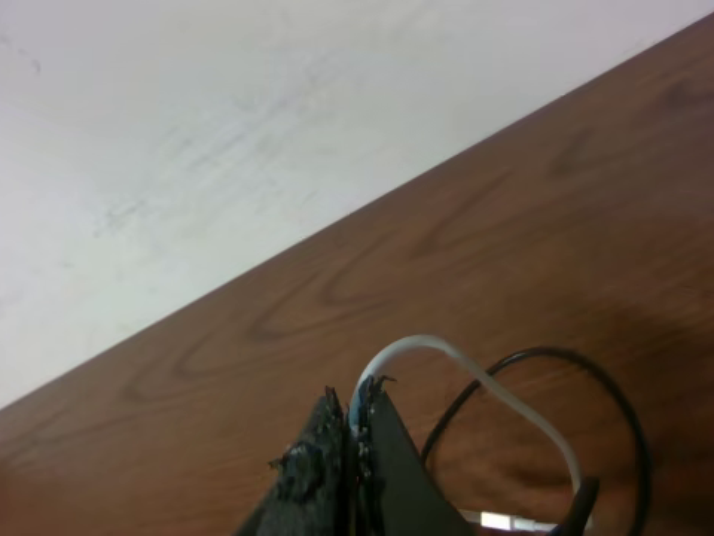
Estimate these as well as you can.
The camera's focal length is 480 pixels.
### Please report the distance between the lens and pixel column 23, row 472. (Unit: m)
0.617

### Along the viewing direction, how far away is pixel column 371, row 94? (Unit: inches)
17.5

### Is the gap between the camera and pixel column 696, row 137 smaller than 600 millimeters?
Yes.

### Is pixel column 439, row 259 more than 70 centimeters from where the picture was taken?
No.

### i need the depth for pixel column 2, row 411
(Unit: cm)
74.6

